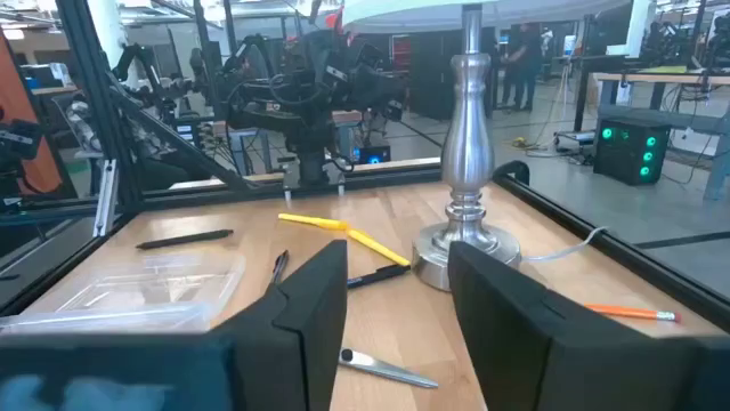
(1) After a vertical flip (top swapped with bottom), which half of the image would the orange pencil near (637, 313) be in, left or right?
Solution: right
(2) If I drag the black pen near (394, 270) straight away from the orange pencil near (637, 313), which way does it move in the image, right or left?
Solution: left
